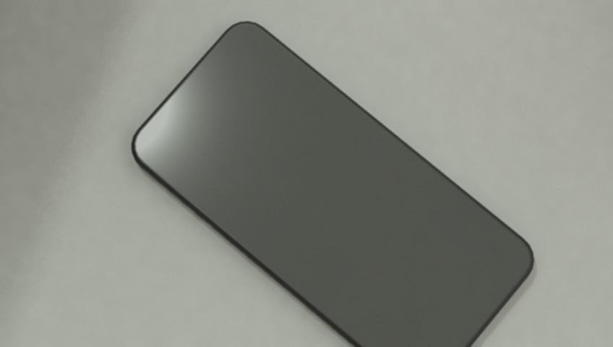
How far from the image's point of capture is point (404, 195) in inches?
21.71

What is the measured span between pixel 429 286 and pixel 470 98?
2.97 inches

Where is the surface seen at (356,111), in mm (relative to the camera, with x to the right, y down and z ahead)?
(19, -23, 558)

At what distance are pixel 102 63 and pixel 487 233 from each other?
16.0cm

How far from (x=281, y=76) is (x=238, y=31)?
2.4cm

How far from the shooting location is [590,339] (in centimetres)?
54.9

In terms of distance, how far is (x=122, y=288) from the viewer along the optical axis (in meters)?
0.553

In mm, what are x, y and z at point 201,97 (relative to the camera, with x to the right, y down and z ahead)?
(-39, -29, 559)

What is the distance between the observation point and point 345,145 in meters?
0.555

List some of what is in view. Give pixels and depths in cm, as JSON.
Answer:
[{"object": "phone", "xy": [329, 199], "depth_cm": 55.1}]

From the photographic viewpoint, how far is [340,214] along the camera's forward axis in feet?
1.805

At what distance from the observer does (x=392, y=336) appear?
541mm

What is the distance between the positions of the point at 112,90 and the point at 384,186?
0.361 feet

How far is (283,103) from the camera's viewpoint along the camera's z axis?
22.00 inches

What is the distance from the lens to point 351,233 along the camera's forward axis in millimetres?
549
